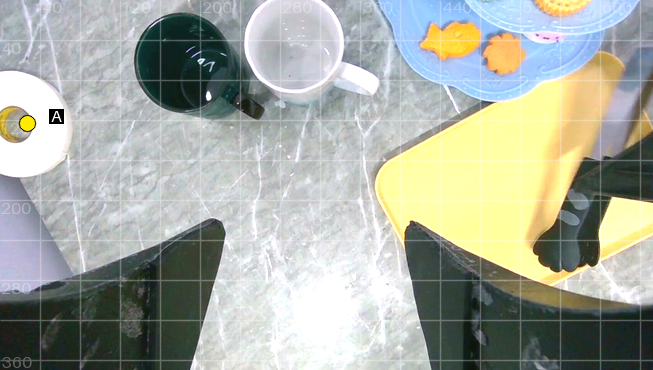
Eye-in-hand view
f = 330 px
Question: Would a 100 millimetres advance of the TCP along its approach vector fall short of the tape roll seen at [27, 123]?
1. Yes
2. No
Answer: 1. Yes

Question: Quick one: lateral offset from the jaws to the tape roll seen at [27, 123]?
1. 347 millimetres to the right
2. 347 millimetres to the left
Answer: 2. 347 millimetres to the left

